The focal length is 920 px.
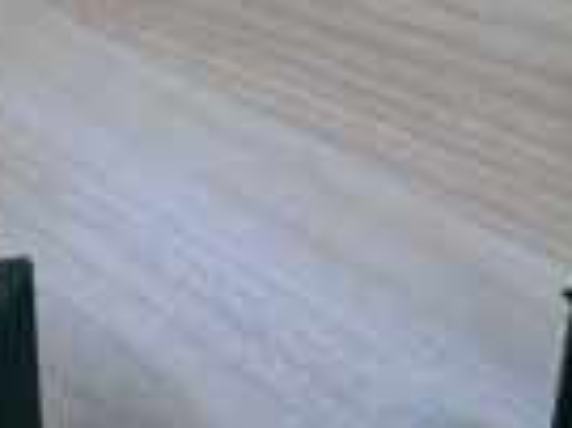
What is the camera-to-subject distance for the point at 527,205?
13.5 cm

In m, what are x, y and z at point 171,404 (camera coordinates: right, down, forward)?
(-0.014, 0.024, 0.113)

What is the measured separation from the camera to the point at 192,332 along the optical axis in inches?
4.67

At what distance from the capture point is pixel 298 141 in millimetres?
137

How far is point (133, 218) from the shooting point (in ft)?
0.419

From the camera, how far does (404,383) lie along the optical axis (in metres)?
0.117

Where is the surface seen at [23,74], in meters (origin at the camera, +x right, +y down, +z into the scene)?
(-0.040, -0.021, 0.140)

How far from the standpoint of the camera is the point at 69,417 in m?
0.111

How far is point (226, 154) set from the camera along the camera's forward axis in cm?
13.5

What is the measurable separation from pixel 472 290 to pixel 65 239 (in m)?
0.056

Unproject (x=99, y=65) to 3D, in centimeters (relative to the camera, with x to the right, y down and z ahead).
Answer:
(-2.9, -2.3, 14.2)

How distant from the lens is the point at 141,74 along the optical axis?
142 millimetres

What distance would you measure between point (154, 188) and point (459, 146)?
4.5cm

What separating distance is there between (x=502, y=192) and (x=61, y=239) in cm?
6.3

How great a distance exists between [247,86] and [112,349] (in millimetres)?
48

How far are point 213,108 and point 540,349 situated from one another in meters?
0.058

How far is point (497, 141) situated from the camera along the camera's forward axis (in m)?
0.141
